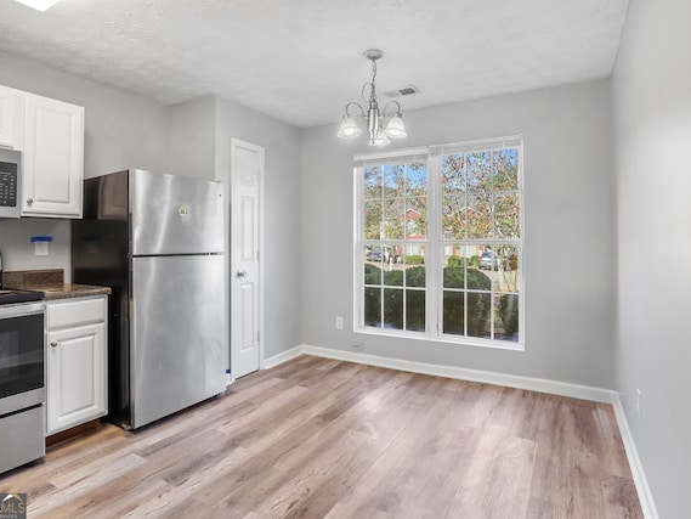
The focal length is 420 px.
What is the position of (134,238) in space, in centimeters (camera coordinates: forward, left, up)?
(274, 140, 14)

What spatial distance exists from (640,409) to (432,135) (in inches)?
107

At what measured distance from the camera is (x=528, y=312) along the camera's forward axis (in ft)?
11.8

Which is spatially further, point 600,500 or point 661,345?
point 600,500

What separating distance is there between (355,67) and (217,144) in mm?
1338

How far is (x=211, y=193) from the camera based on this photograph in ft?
10.7

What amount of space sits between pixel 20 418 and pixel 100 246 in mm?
1177

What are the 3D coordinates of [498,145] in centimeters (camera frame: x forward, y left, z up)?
(370, -134, 100)

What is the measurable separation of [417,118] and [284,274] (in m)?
2.05

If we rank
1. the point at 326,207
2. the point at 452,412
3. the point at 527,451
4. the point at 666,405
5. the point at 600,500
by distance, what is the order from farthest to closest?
the point at 326,207
the point at 452,412
the point at 527,451
the point at 600,500
the point at 666,405

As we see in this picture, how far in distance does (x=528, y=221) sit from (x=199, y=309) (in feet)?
9.10

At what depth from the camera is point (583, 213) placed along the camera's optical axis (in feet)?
11.0

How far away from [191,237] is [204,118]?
1204 mm

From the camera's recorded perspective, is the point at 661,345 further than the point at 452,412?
No

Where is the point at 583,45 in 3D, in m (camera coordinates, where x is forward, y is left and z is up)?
(2.78, -1.56, 1.40)

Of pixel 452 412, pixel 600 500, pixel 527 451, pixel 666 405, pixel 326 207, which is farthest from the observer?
pixel 326 207

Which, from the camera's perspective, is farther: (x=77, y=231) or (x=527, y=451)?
(x=77, y=231)

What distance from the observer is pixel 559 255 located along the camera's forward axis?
11.4 feet

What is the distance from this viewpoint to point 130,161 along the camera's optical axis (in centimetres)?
353

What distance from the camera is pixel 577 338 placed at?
3.40 metres

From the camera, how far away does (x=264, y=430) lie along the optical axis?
2.78 meters

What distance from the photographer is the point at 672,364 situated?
1531 mm

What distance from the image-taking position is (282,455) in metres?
2.46
